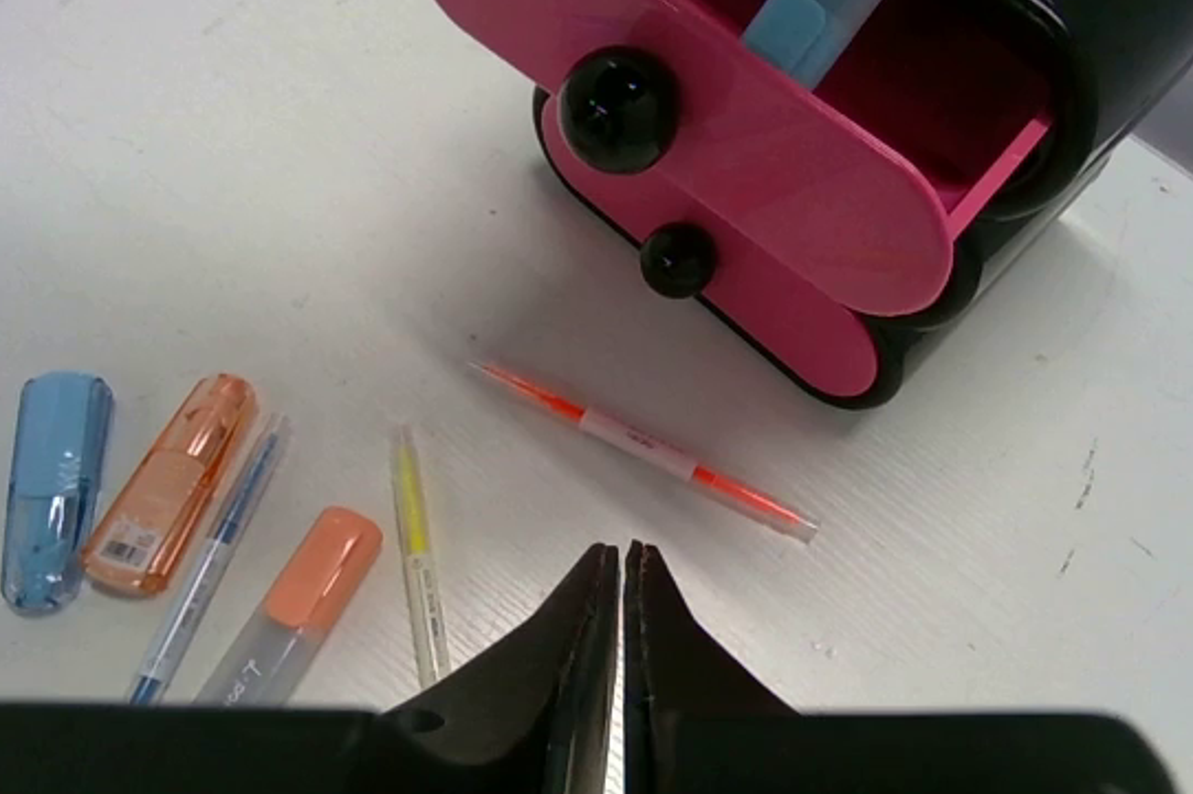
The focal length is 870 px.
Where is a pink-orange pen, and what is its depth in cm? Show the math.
Position in the image: (753, 502)
Edge pixels: (479, 363), (813, 533)
Span in pixels = √((813 − 479)² + (533 − 363)²) = 375 px
True span ≈ 14.9 cm
Depth = focal length × true span / span in pixels = 870 × 14.9 / 375 = 34.6 cm
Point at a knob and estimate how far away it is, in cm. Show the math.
Position in the image: (621, 93)
Edge pixels: (618, 49), (618, 172)
Span in pixels = 172 − 49 = 123 px
True span ≈ 2.9 cm
Depth = focal length × true span / span in pixels = 870 × 2.9 / 123 = 20.5 cm
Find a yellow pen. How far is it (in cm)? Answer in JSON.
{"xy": [417, 544], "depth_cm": 30.7}
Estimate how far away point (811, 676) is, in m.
0.317
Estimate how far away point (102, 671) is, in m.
0.276
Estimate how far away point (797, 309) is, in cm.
33.5
